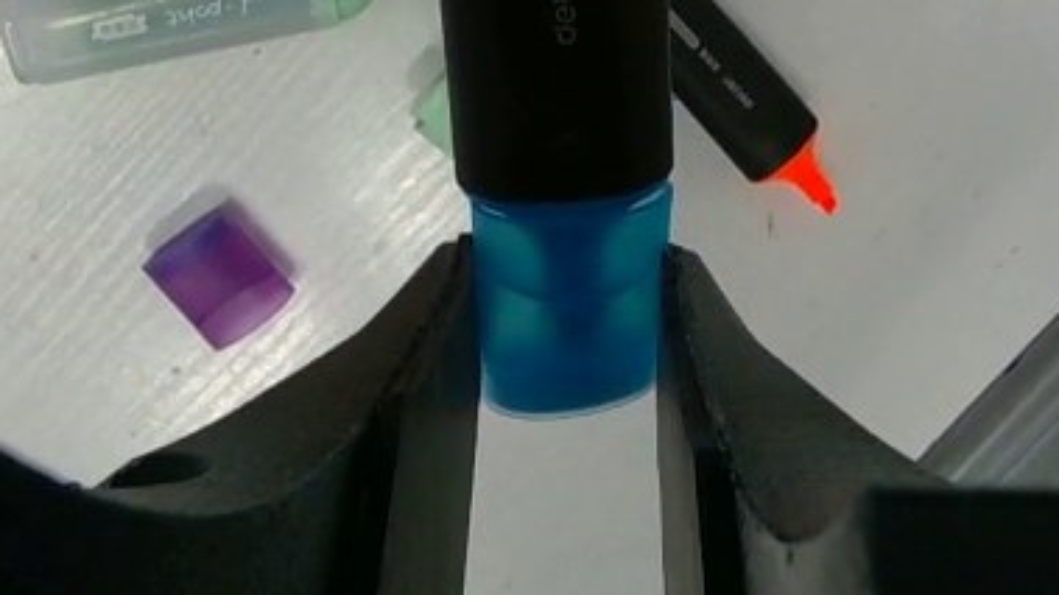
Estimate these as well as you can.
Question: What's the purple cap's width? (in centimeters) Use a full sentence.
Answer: The physical width of the purple cap comes out to 3 cm.

